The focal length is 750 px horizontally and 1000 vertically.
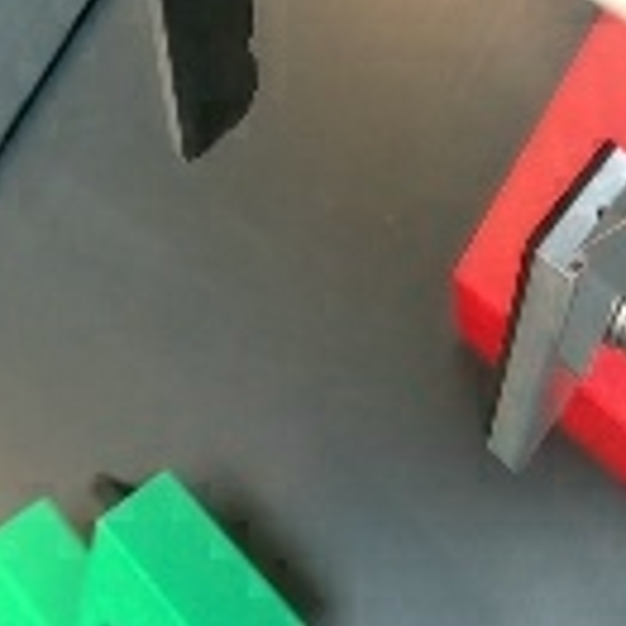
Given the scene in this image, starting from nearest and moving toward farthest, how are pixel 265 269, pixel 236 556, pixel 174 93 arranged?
pixel 174 93 → pixel 236 556 → pixel 265 269

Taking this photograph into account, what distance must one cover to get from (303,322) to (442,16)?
11.9 cm

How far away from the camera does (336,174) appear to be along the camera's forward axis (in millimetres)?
333

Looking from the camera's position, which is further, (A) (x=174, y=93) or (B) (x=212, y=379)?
(B) (x=212, y=379)

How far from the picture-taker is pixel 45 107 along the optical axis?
371mm

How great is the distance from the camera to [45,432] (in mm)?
333

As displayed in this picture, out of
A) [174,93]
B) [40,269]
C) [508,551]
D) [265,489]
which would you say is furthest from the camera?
[40,269]

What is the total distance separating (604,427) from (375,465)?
90 mm

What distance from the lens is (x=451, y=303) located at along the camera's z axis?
0.309 meters

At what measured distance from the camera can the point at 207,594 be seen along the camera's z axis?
21.6 centimetres

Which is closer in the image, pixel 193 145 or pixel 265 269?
pixel 193 145

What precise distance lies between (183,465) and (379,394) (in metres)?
0.087

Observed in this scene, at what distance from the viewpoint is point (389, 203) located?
32.5 cm

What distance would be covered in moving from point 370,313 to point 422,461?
5.2cm

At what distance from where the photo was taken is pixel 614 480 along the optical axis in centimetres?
28.1

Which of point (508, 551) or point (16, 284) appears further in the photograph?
point (16, 284)

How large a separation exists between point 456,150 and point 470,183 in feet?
0.043

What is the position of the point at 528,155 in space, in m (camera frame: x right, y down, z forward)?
(0.074, -0.040, 0.260)

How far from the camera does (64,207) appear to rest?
357 millimetres

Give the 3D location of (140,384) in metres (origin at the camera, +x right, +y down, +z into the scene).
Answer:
(-0.076, 0.024, 0.329)

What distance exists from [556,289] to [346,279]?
8.45 inches

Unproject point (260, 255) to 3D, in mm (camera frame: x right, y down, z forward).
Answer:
(-23, -18, 331)

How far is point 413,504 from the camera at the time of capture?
294mm
